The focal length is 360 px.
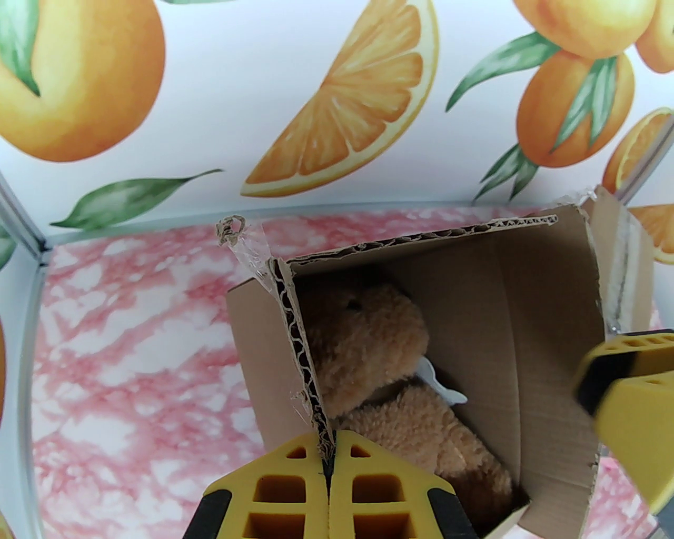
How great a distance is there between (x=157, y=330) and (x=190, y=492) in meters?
0.196

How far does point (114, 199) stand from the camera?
43.3cm

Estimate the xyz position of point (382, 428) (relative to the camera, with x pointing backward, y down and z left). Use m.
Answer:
(-0.200, 0.095, -0.033)

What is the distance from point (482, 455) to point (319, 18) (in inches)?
15.69

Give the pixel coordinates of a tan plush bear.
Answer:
[369,338]

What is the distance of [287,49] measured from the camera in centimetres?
30.7

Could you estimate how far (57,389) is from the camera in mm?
327

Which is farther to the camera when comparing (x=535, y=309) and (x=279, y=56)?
(x=279, y=56)

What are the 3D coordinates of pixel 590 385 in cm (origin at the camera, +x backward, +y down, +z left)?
(-8.7, 3.8, -8.7)

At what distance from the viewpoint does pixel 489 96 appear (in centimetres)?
38.0

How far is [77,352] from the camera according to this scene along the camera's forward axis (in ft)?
1.171

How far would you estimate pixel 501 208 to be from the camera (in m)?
0.554

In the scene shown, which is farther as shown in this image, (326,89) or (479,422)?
(326,89)

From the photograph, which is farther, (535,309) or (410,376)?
(410,376)

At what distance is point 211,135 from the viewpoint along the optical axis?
38.5cm

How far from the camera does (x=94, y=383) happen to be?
342 mm

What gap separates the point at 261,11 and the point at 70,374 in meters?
0.467

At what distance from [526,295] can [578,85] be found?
16.38 inches
